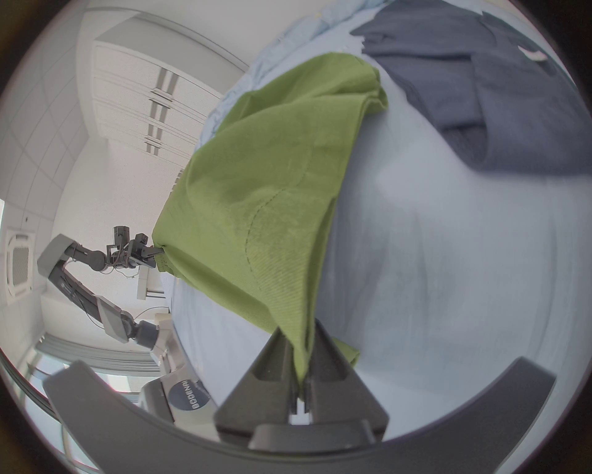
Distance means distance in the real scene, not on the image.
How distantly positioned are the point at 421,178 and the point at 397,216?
2.5 centimetres

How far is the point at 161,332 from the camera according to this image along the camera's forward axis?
35.1 centimetres

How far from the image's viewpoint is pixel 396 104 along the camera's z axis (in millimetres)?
81

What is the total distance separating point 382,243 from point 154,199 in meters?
3.091

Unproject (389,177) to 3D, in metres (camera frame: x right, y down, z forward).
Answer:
(0.053, -0.033, 0.078)

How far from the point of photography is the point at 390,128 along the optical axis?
0.081m

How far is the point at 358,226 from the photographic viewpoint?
86 mm

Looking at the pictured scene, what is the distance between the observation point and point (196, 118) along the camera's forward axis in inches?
45.97

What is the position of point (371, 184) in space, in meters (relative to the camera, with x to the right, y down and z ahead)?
(0.045, -0.031, 0.085)

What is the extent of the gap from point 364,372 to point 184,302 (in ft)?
1.263

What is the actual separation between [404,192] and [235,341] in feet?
0.623

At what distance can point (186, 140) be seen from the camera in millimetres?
1446

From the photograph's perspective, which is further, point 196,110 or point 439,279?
point 196,110

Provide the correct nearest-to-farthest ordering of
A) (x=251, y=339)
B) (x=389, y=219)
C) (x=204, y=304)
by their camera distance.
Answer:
(x=389, y=219) < (x=251, y=339) < (x=204, y=304)

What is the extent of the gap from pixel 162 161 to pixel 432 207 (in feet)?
9.261

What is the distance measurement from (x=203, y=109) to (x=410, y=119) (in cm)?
172.2

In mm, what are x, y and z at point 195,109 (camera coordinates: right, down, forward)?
(-902, -1166, 1058)

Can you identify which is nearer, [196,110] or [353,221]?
[353,221]

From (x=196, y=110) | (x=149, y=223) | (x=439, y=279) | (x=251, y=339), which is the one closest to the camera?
(x=439, y=279)

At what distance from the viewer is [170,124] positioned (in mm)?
1179

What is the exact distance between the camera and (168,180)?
78.04 inches

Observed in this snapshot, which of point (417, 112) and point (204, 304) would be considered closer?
point (417, 112)

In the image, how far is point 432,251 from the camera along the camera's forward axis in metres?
0.057
